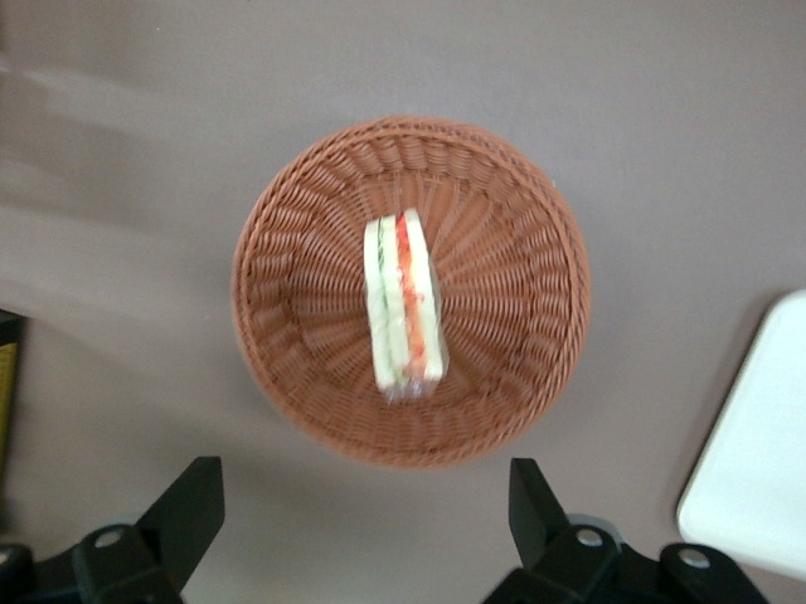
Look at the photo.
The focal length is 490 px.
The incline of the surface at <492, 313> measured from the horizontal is 2 deg.
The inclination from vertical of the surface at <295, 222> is 29 deg.
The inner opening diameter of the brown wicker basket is 27.5 cm.
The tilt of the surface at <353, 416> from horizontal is 54 deg.
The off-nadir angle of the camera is 11 deg.
